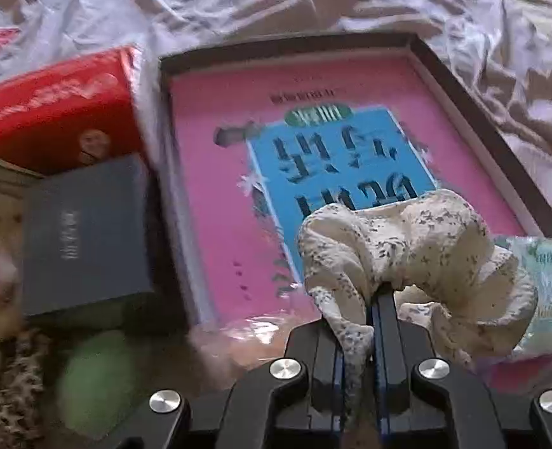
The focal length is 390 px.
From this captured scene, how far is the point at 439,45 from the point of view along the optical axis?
0.340 meters

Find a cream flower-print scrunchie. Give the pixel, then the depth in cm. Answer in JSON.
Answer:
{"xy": [416, 262], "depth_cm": 11.8}

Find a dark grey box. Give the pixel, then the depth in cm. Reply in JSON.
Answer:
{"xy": [86, 236], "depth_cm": 16.8}

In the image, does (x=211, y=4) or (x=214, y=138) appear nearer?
(x=214, y=138)

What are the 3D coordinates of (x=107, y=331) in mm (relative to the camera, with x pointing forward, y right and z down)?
(179, -87, 53)

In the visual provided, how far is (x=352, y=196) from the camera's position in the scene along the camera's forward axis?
0.796 feet

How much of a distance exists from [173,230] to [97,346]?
7.2 centimetres

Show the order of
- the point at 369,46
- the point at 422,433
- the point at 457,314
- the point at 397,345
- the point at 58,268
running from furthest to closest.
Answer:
1. the point at 369,46
2. the point at 58,268
3. the point at 457,314
4. the point at 397,345
5. the point at 422,433

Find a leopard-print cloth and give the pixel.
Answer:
[9,421]

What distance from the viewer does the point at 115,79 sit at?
189mm

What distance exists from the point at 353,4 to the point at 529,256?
0.323m

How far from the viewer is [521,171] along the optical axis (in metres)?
0.225

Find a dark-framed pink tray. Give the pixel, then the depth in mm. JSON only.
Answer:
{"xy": [492, 135], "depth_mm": 245}

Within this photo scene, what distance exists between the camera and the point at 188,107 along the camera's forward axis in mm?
270

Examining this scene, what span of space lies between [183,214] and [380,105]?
0.559ft

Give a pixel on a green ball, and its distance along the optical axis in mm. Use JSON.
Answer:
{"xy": [98, 370], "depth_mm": 166}

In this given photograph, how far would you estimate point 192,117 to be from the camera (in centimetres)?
26.7

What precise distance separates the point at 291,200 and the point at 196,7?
26.4 centimetres

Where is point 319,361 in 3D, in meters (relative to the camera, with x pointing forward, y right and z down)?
(0.088, 0.009, 0.032)

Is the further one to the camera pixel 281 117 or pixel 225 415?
pixel 281 117

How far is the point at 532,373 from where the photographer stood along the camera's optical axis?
18.0 cm

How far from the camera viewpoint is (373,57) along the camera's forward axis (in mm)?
310
